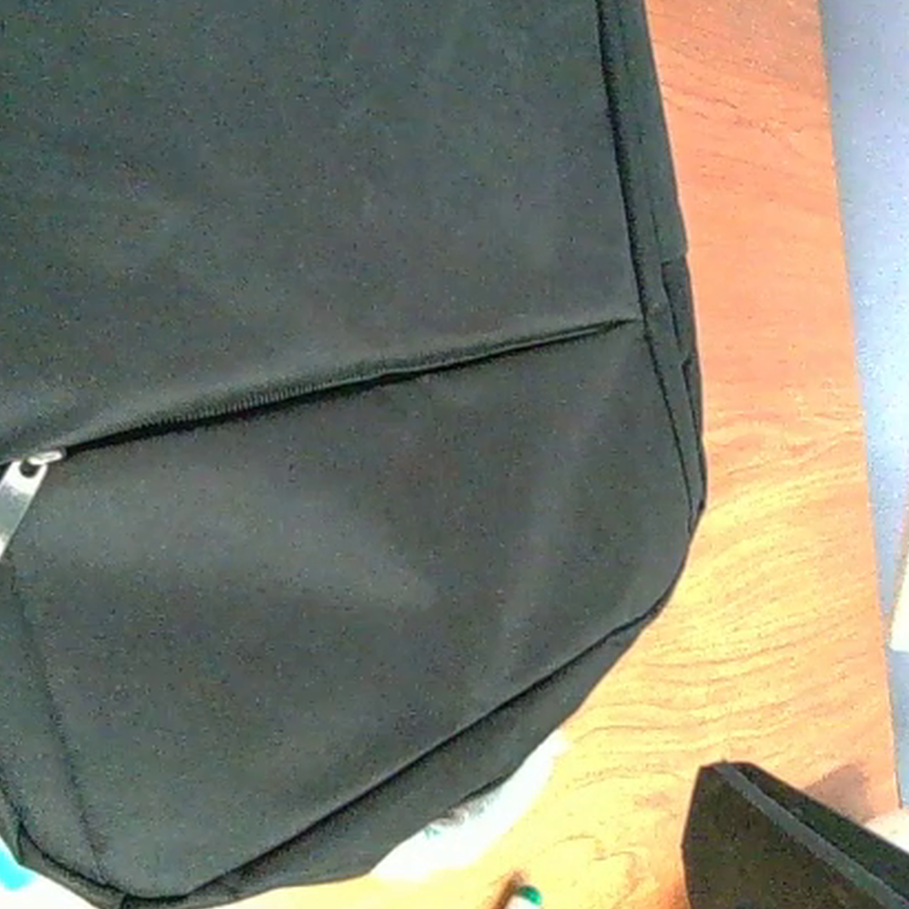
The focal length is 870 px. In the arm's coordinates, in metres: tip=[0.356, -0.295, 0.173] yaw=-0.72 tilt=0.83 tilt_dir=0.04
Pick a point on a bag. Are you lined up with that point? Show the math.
Bag: at (206, 337)
Spot straight below the gripper: (16, 708)
Error right in the picture ≈ 0.040 m
Error up in the picture ≈ 0.085 m
Picture right, in the arm's axes = (cos(yaw), sin(yaw)) = (cos(-0.72), sin(-0.72)) = (0.752, -0.659)
Picture up, in the arm's axes = (-sin(yaw), cos(yaw)) = (0.659, 0.752)
Move = error right × picture right + error up × picture up = 0.040 × (0.752, -0.659) + 0.085 × (0.659, 0.752) = (0.086, 0.038) m
Goal = tip + move = (0.356, -0.295) + (0.086, 0.038) = (0.442, -0.257) m
Distance to move = √(0.086² + 0.038²) = 0.094 m
Lined up (within 0.02 m)? 0.094 ≥ 0.02, so no
